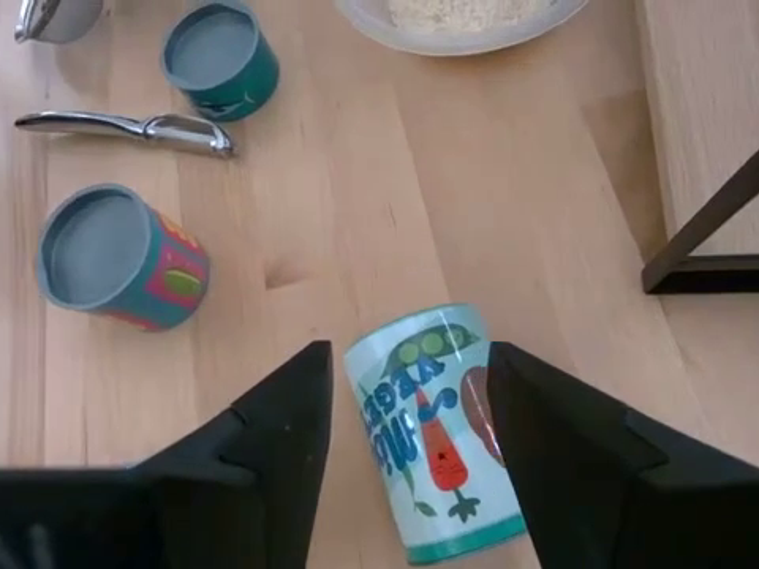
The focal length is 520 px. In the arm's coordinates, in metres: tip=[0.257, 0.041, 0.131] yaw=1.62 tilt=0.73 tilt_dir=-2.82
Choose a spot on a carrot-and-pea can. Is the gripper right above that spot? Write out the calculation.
Carrot-and-pea can: pixel (418, 361)
Going straight down, the gripper lands at: (448, 410)
Offset right in the image ≈ -0.010 m
Offset up in the image ≈ 0.018 m
Image right, in the arm's axes = (cos(yaw), sin(yaw)) = (cos(1.62), sin(1.62)) = (-0.049, 0.999)
Image up, in the arm's axes = (-sin(yaw), cos(yaw)) = (-0.999, -0.049)
Move = offset right × image right + offset up × image up = -0.010 × (-0.049, 0.999) + 0.018 × (-0.999, -0.049) = (-0.017, -0.011) m
New position = tip + move = (0.257, 0.041) + (-0.017, -0.011) = (0.240, 0.030) m
Length of the move = √((-0.017)² + (-0.011)²) = 0.02025 m
Lined up (within 0.02 m)? 0.02025 ≥ 0.02, so no
